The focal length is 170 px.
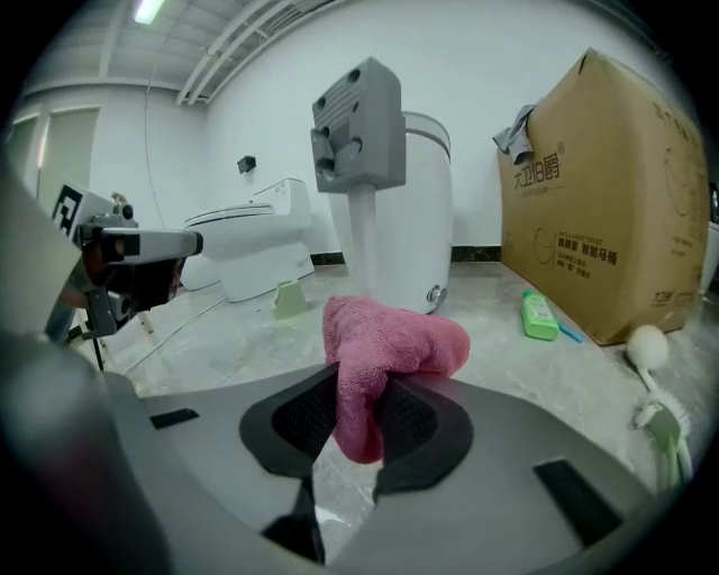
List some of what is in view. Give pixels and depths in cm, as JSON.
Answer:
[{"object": "white post", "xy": [365, 230], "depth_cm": 13.5}]

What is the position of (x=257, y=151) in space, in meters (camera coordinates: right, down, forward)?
(-0.941, -1.238, 1.189)

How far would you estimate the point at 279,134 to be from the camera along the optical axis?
3.491 feet

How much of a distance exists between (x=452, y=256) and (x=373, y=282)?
994 millimetres

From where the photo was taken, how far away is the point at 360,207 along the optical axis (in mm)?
128

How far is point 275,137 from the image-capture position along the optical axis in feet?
3.559

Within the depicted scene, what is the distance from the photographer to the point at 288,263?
3.228 ft

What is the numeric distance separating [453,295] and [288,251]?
2.987 ft

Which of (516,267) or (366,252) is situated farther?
(516,267)

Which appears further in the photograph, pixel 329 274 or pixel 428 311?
pixel 329 274

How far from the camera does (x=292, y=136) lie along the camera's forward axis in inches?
40.87

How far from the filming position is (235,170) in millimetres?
1359

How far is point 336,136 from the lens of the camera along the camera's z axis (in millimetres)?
105

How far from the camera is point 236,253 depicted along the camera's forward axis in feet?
2.321

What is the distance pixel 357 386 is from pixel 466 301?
540 mm

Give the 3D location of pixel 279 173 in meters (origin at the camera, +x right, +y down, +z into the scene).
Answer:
(-0.676, -0.937, 1.202)

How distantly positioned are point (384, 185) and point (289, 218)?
0.922 meters

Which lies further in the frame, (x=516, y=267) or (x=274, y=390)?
(x=516, y=267)
